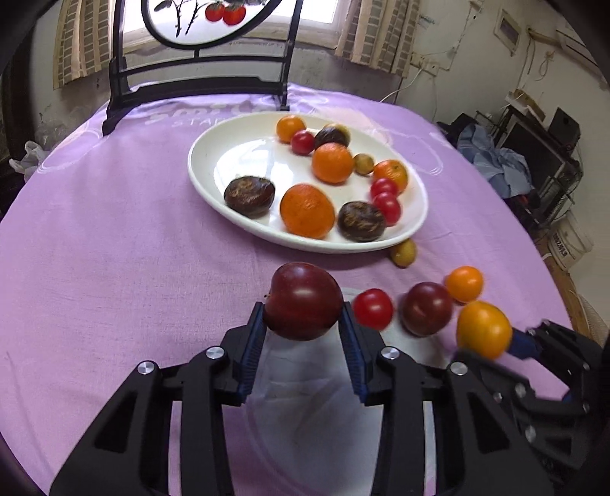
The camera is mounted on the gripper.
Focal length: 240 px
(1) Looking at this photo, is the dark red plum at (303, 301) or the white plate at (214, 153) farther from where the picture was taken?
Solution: the white plate
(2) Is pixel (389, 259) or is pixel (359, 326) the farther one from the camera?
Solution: pixel (389, 259)
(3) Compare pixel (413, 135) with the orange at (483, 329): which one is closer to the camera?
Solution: the orange at (483, 329)
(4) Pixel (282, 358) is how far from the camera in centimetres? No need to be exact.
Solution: 14cm
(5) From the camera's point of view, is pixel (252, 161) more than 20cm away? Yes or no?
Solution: yes
